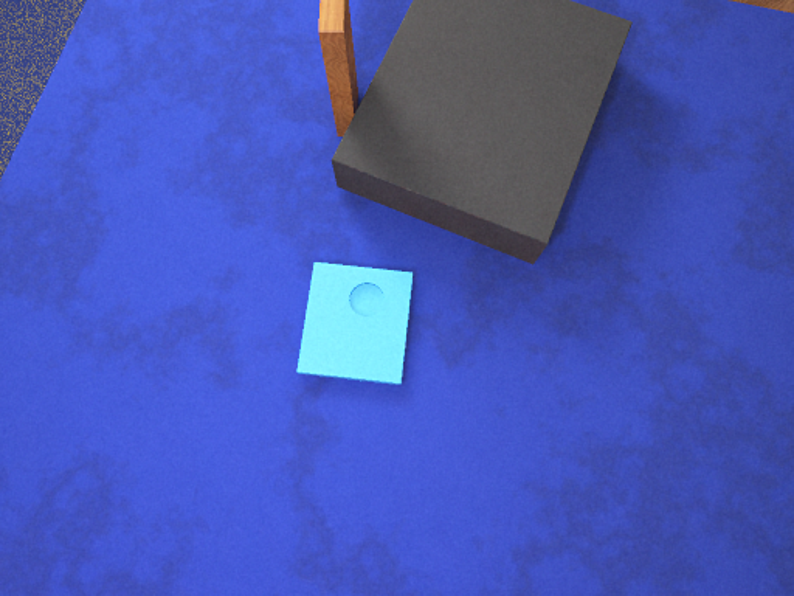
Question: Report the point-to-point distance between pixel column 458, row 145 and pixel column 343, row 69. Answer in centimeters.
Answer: About 11 cm.

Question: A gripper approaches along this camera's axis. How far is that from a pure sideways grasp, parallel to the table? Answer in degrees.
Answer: About 74°.

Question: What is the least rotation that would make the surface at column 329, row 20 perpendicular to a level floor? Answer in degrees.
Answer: About 90°.

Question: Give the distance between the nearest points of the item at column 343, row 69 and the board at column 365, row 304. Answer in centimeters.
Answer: About 13 cm.

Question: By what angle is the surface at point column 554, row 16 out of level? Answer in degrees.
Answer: About 0°.

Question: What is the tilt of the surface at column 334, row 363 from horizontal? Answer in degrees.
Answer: About 0°.

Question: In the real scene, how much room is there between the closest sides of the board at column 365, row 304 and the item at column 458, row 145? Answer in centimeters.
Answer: About 5 cm.

